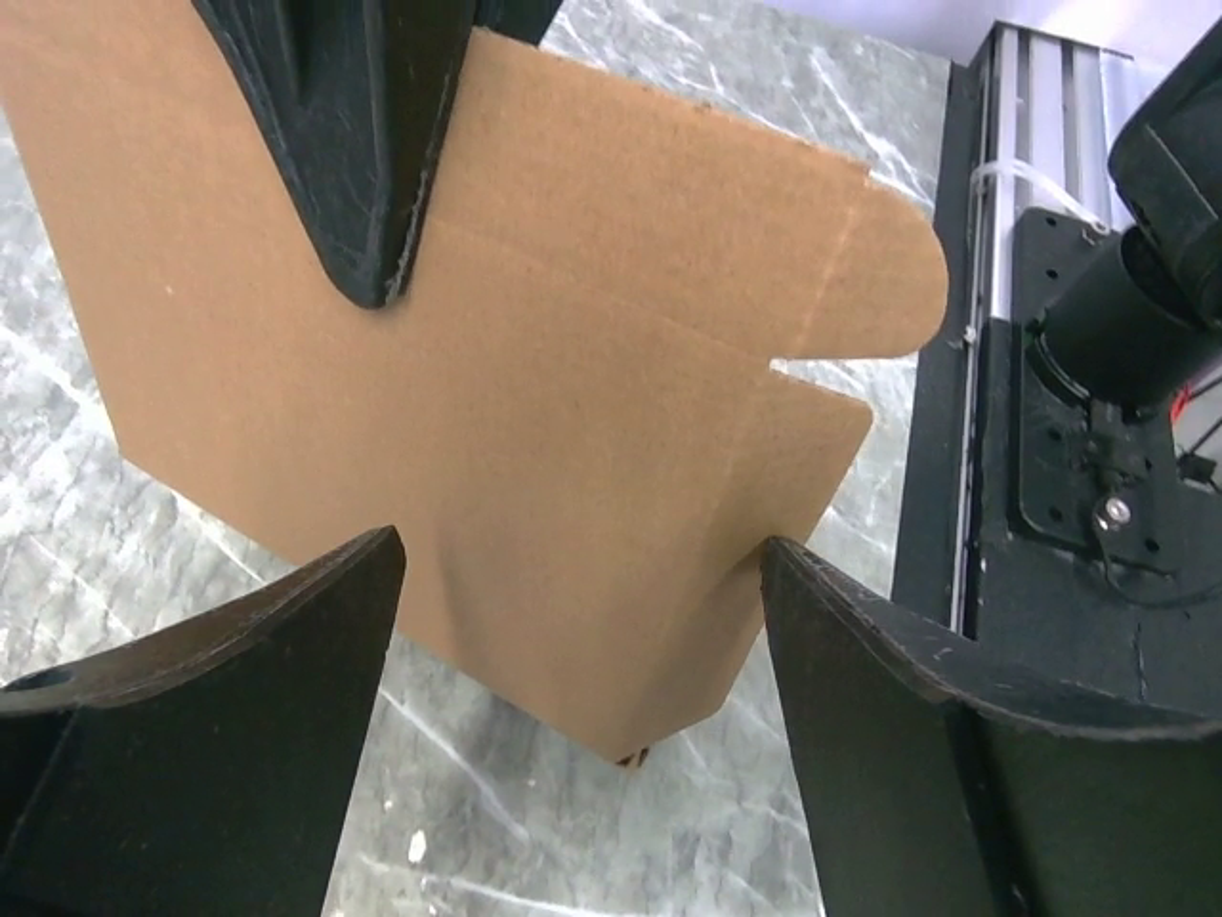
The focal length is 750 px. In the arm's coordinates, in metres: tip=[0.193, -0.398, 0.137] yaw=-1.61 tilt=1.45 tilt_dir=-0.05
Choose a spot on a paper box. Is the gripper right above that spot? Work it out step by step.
Paper box: at (569, 425)
Going straight down, the gripper lands at: (578, 552)
Gap right in the image ≈ -0.004 m
Gap up in the image ≈ 0.010 m
Image right, in the arm's axes = (cos(yaw), sin(yaw)) = (cos(-1.61), sin(-1.61)) = (-0.039, -0.999)
Image up, in the arm's axes = (-sin(yaw), cos(yaw)) = (0.999, -0.039)
Move = gap right · image right + gap up · image up = -0.004 · (-0.039, -0.999) + 0.010 · (0.999, -0.039) = (0.010, 0.004) m
Target = tip + move = (0.193, -0.398) + (0.010, 0.004) = (0.203, -0.394) m
Distance to move = √(0.010² + 0.004²) = 0.011 m
Lined up (within 0.02 m)? 0.011 < 0.02, so yes
